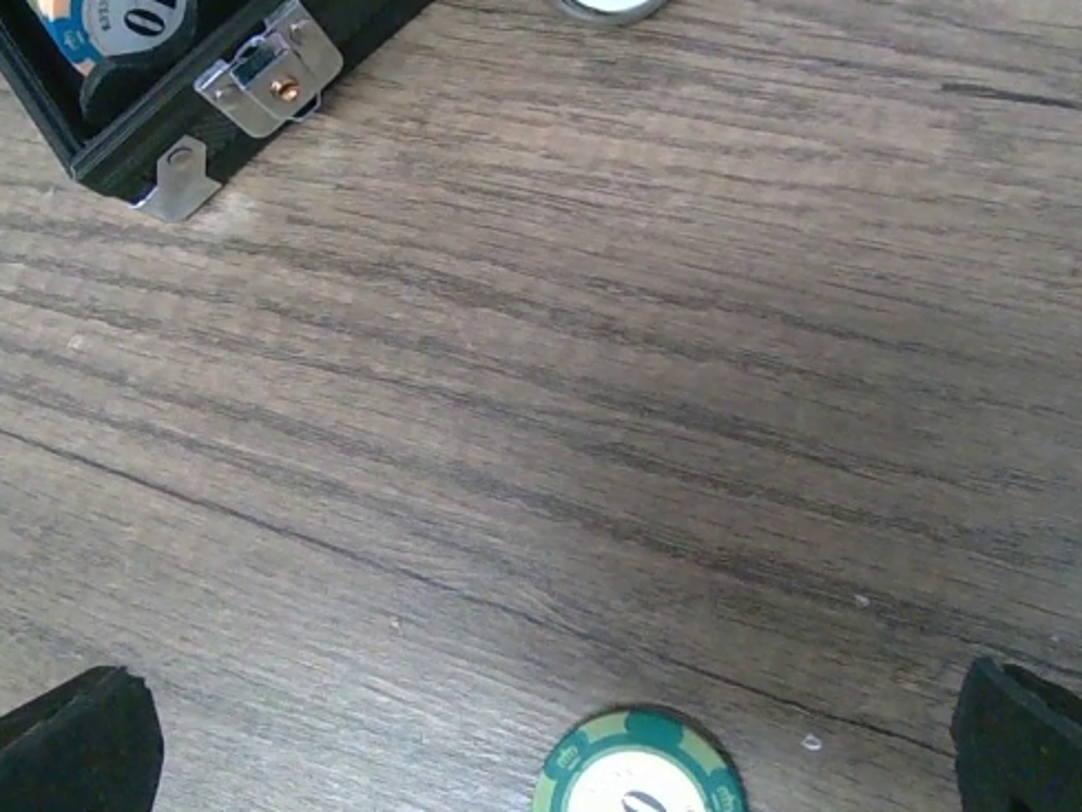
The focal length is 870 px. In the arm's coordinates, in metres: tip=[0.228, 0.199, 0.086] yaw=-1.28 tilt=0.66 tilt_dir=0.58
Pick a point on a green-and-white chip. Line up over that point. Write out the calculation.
Green-and-white chip: at (640, 802)
Where the gripper would land: (638, 659)
Error right in the picture ≈ 0.001 m
Error up in the picture ≈ -0.025 m
Picture right, in the arm's axes = (cos(yaw), sin(yaw)) = (cos(-1.28), sin(-1.28)) = (0.287, -0.958)
Picture up, in the arm's axes = (-sin(yaw), cos(yaw)) = (0.958, 0.287)
Move = error right · picture right + error up · picture up = 0.001 · (0.287, -0.958) + (-0.025) · (0.958, 0.287) = (-0.024, -0.008) m
New position = tip + move = (0.228, 0.199) + (-0.024, -0.008) = (0.204, 0.191) m
Distance to move = √((-0.024)² + (-0.008)²) = 0.025 m
Lined up before moving (within 0.02 m)? 0.025 ≥ 0.02, so no
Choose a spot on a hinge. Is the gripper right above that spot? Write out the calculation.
Hinge: at (275, 78)
Where the gripper would land: (638, 659)
Error right in the picture ≈ -0.068 m
Error up in the picture ≈ 0.114 m
Picture right, in the arm's axes = (cos(yaw), sin(yaw)) = (cos(-1.28), sin(-1.28)) = (0.287, -0.958)
Picture up, in the arm's axes = (-sin(yaw), cos(yaw)) = (0.958, 0.287)
Move = error right · picture right + error up · picture up = -0.068 · (0.287, -0.958) + 0.114 · (0.958, 0.287) = (0.090, 0.098) m
New position = tip + move = (0.228, 0.199) + (0.090, 0.098) = (0.318, 0.297) m
Distance to move = √(0.090² + 0.098²) = 0.133 m
Lined up (within 0.02 m)? 0.133 ≥ 0.02, so no
